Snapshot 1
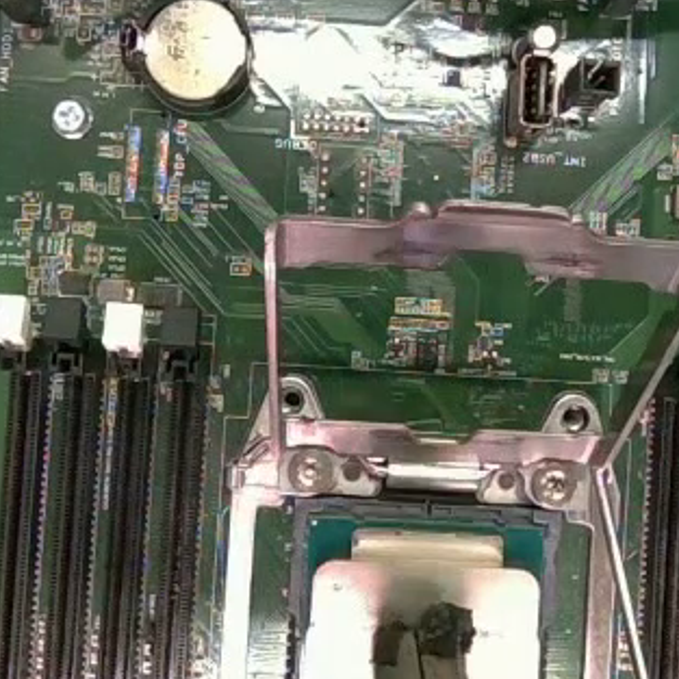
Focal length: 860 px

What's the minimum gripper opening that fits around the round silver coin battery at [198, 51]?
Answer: around 1 inch
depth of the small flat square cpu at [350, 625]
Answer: around 6 inches
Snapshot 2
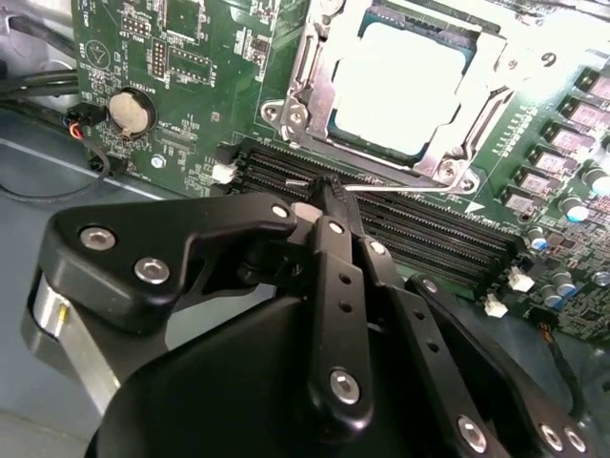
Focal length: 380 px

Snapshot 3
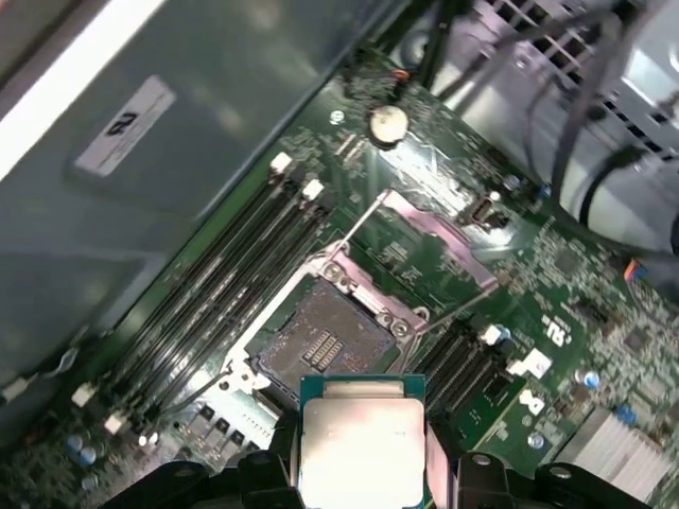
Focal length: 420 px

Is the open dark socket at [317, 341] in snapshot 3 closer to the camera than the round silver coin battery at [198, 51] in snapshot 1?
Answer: no
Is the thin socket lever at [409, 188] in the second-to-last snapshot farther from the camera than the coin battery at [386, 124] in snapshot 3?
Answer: no
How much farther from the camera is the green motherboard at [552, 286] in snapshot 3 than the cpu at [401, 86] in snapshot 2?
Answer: 3 inches
